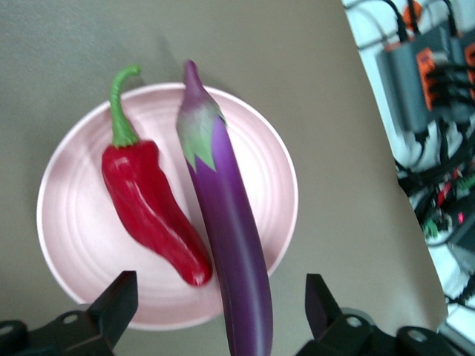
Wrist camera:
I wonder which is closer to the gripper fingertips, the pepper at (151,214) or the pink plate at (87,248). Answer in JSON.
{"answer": "pepper"}
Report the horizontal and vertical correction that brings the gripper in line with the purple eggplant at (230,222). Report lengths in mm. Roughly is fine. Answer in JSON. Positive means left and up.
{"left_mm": -3, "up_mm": 28}
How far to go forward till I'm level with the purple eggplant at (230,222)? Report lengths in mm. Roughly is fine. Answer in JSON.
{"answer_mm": 47}
